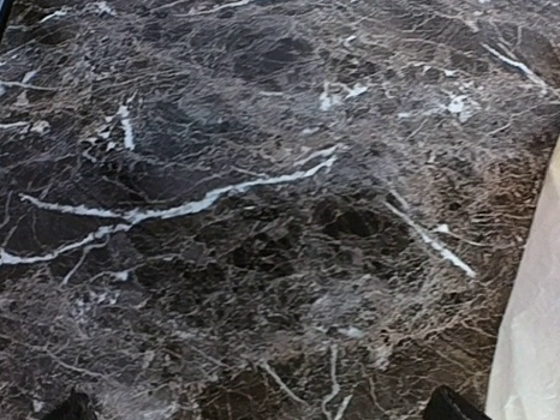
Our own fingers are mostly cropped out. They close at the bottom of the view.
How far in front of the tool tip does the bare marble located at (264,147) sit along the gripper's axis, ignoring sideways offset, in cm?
Around 21.4 cm to go.
